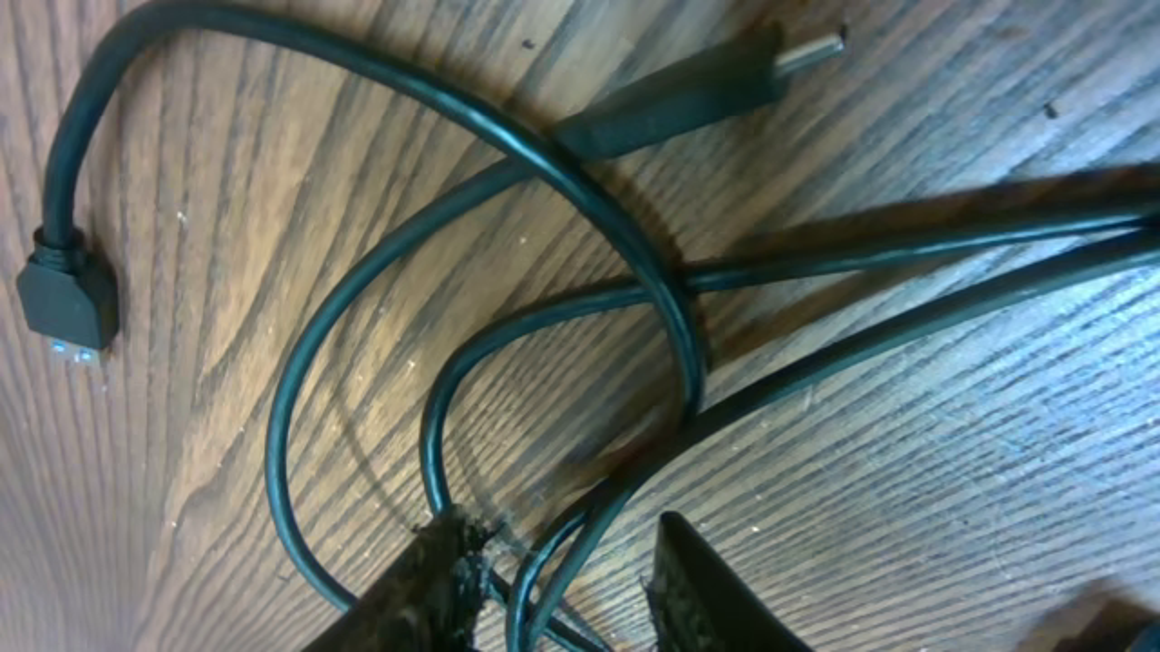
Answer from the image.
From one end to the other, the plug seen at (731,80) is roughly 0.036 meters.
